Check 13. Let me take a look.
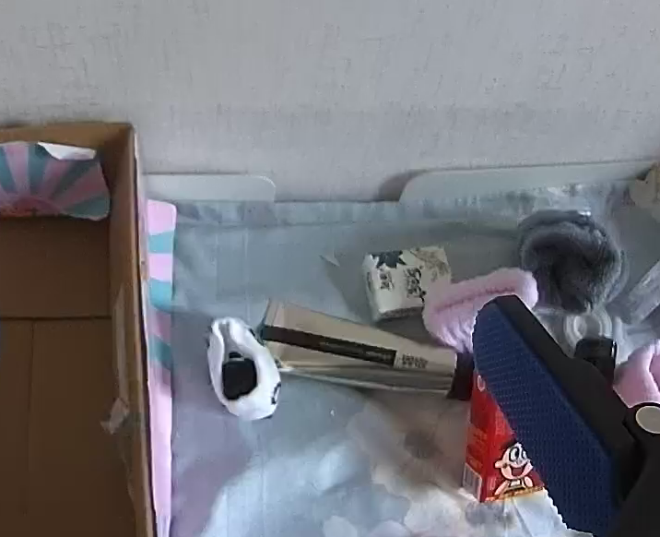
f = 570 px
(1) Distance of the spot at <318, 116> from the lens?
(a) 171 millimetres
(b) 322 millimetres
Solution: b
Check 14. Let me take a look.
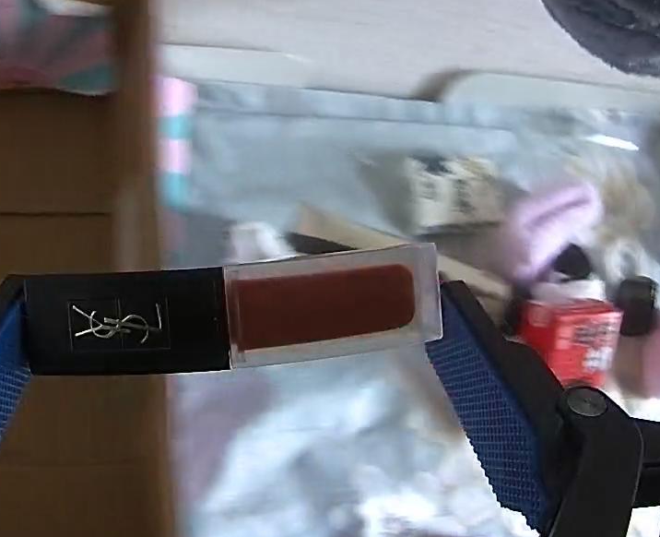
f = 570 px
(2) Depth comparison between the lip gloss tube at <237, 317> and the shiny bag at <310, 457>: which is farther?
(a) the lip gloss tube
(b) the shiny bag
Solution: b
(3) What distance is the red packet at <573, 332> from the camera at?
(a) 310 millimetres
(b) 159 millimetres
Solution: a
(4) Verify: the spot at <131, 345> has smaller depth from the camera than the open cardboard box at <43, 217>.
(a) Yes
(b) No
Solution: a
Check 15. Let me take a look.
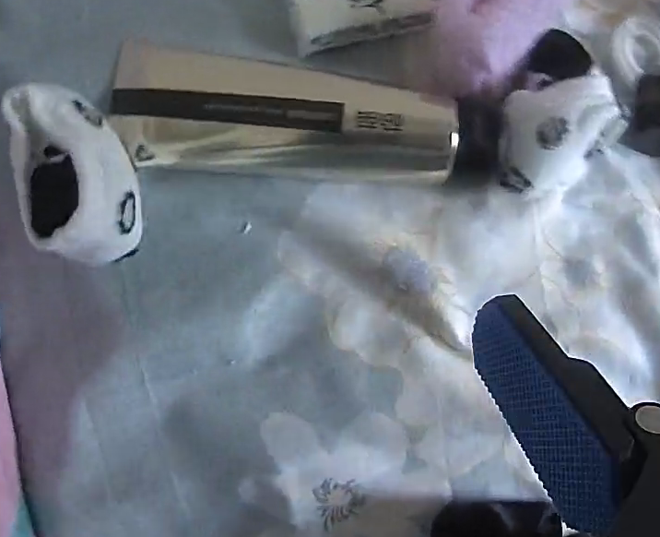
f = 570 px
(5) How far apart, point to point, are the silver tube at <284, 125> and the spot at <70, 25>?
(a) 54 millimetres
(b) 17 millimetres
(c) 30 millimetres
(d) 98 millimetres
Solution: d
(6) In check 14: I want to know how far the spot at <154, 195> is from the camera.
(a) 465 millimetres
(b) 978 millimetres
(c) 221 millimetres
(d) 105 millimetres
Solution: c
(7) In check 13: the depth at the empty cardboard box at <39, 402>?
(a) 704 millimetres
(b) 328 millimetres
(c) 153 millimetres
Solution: b
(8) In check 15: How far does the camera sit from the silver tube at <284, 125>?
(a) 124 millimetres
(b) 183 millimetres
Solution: b
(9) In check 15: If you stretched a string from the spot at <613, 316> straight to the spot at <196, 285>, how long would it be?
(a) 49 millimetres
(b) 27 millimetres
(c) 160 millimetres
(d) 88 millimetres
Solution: c
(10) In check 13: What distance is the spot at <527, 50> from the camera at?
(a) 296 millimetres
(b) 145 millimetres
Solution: a
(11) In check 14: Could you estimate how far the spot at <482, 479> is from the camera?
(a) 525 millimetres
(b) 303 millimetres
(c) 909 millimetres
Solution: b
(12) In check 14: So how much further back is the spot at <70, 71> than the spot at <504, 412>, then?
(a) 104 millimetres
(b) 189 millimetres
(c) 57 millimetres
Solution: b
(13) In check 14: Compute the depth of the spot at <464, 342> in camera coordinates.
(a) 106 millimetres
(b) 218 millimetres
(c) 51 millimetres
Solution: a
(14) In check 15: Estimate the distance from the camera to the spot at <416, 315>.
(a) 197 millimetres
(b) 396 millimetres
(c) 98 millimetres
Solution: a
